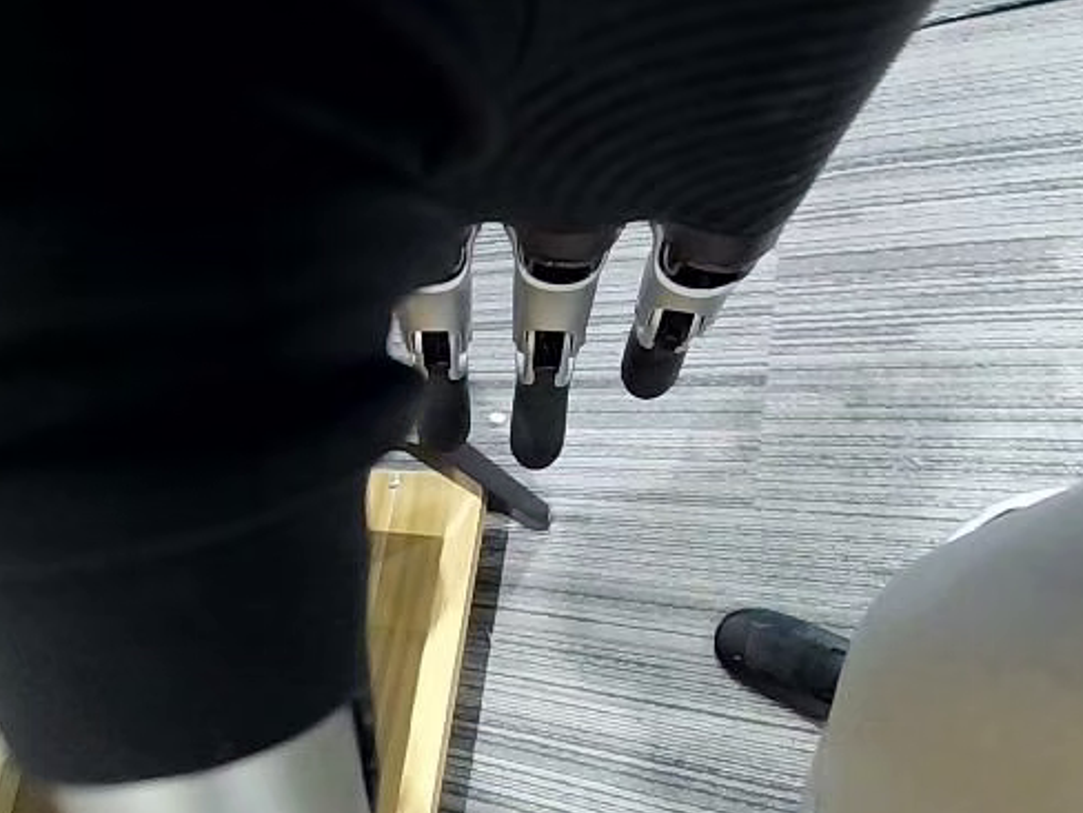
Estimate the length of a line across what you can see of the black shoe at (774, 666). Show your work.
Actual size: about 6.2 cm
Edge pixels: (763, 693), (794, 619)
Size in the image = sqrt((794 - 763)^2 + (693 - 619)^2) = 80 px
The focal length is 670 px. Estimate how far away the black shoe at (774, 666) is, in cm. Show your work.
Depth = focal length * actual size / size in the image = 670 * 6.2 / 80 = 51.9 cm
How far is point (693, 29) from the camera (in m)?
0.05
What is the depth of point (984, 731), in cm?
11.0
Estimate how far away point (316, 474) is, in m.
0.05
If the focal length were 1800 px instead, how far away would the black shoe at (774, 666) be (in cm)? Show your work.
Depth = focal length * actual size / size in the image = 1800 * 6.2 / 80 = 139.5 cm
